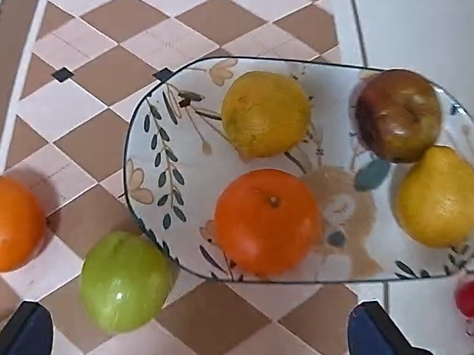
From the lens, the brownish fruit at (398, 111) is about 24.4 centimetres away.
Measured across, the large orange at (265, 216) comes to 6.1 centimetres.
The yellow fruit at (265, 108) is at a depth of 24.7 centimetres.
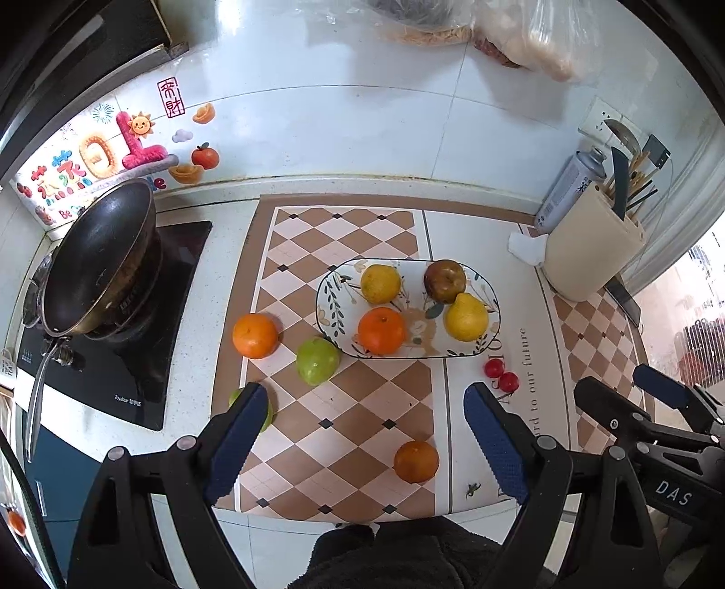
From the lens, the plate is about 40.9 centimetres away.
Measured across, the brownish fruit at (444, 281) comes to 6.1 centimetres.
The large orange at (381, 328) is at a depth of 34.4 centimetres.
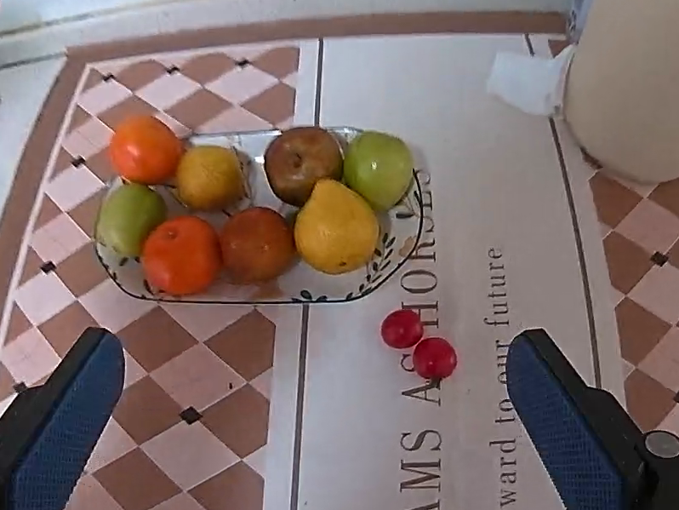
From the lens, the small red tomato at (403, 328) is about 36.2 centimetres away.
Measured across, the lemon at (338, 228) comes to 5.9 centimetres.
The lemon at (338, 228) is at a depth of 36.4 centimetres.
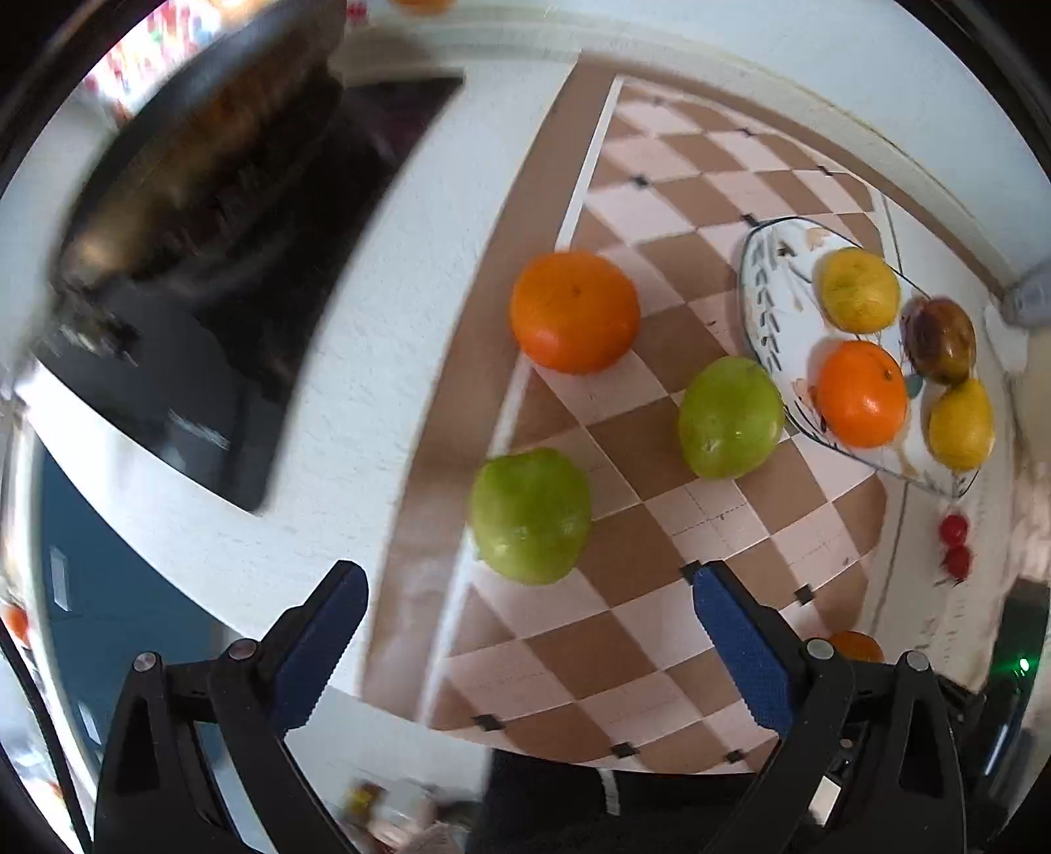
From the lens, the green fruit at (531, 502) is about 15.6 centimetres away.
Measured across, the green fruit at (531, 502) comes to 5.1 centimetres.
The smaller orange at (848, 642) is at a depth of 17.4 centimetres.
